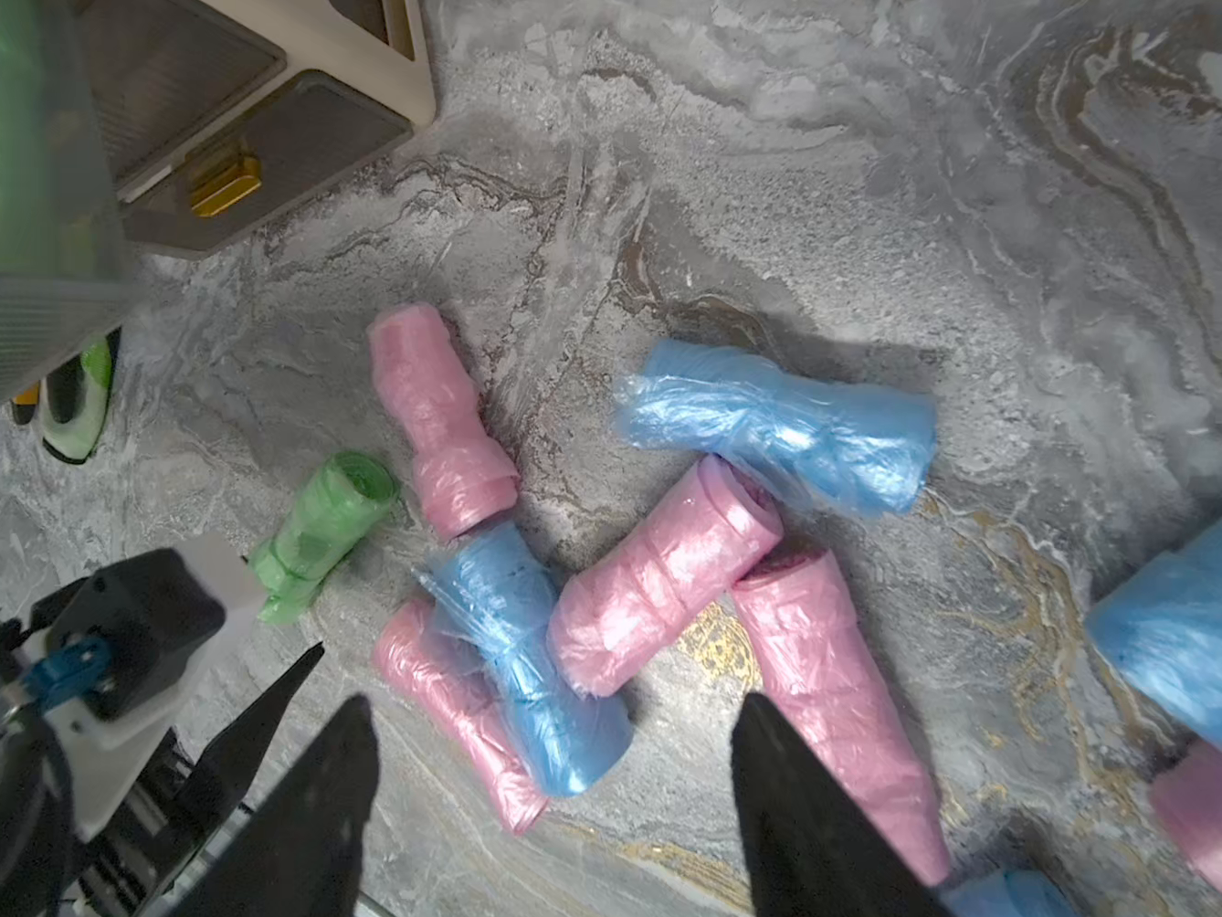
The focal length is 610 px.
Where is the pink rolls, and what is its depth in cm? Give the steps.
Pixel: (438, 425)
Opposite edges: (388, 314), (483, 521)
Size in the image = sqrt((483 - 388)**2 + (521 - 314)**2) = 228 px
Real size ~ 10.0 cm
Depth = focal length * real size / size in the image = 610 * 10.0 / 228 = 26.8 cm
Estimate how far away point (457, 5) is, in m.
0.312
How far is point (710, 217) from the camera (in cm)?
25.2
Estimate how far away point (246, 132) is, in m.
0.278
